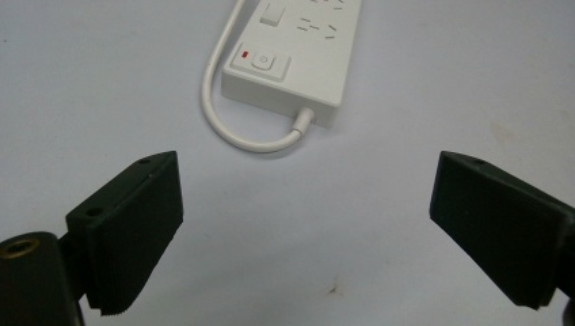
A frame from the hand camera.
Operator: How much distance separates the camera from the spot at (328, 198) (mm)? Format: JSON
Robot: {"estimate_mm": 188}
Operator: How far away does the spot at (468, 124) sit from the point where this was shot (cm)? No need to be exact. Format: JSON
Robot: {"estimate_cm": 25}
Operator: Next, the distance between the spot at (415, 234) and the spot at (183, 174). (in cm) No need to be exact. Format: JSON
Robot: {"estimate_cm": 15}
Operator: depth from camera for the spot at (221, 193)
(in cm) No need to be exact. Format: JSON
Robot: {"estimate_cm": 18}
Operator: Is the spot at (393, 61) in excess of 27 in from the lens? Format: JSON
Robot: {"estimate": false}
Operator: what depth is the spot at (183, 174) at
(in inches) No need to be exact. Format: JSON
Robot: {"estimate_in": 7}
